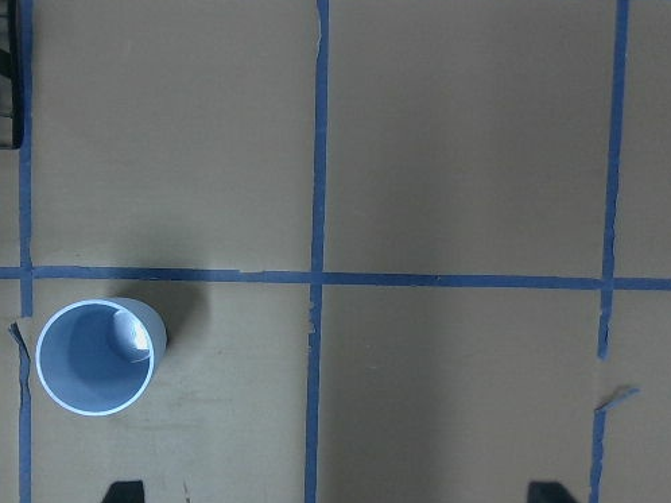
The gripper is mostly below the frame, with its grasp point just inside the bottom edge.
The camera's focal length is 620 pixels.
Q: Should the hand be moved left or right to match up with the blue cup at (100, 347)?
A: left
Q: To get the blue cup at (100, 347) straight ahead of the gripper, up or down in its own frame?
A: down
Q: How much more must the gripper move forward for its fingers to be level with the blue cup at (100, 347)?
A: 348mm
